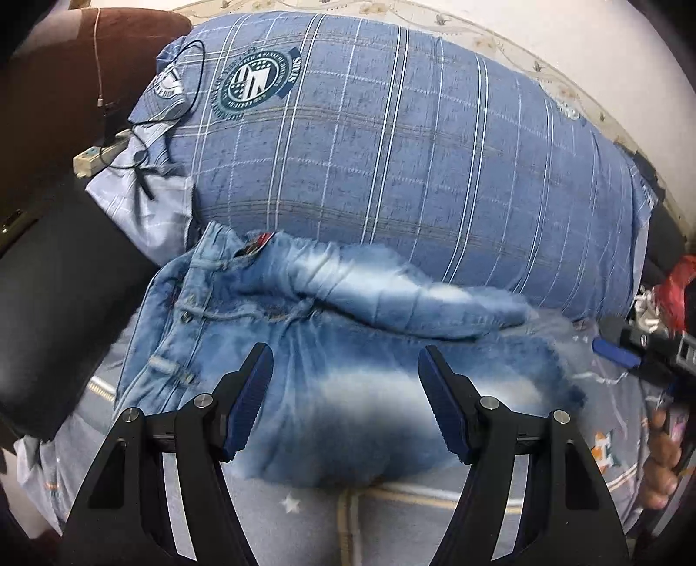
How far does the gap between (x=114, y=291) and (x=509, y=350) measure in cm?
55.1

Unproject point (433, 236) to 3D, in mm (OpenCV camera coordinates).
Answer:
(143, -79, 412)

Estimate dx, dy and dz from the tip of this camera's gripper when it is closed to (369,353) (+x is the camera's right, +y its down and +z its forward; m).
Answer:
(0.029, 0.043, 0.167)

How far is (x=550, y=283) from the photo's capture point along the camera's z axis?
42.4 cm

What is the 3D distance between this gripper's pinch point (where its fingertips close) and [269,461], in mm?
131

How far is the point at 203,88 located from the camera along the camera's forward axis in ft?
1.07

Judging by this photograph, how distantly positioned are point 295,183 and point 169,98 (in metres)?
0.29

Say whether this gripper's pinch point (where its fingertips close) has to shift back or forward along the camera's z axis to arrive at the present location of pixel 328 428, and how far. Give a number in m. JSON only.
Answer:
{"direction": "forward", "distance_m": 0.088}

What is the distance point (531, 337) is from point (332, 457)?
367mm

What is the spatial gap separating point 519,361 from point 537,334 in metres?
0.10

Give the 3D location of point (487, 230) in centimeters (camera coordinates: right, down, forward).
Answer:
(24.3, -9.3, 40.3)

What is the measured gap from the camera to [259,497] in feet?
0.54

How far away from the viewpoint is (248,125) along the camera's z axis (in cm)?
35.5

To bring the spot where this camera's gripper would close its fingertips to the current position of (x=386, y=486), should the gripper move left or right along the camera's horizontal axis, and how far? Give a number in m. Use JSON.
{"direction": "right", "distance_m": 0.037}

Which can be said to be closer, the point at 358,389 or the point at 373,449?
the point at 373,449

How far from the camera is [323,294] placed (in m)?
0.30

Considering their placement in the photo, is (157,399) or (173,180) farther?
(173,180)

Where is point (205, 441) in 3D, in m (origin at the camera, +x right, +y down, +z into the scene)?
(-0.040, 0.045, 0.060)

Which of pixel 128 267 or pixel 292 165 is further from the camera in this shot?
pixel 292 165

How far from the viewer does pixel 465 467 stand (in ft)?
0.67

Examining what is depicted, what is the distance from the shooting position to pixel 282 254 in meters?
0.33

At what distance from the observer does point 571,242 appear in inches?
15.42

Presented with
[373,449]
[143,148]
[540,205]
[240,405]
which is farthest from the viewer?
[540,205]

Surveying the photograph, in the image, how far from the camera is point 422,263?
1.428ft

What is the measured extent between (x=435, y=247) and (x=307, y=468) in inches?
14.41

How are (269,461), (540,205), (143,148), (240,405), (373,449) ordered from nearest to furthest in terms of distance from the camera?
1. (240,405)
2. (269,461)
3. (373,449)
4. (143,148)
5. (540,205)

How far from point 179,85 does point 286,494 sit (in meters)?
0.58
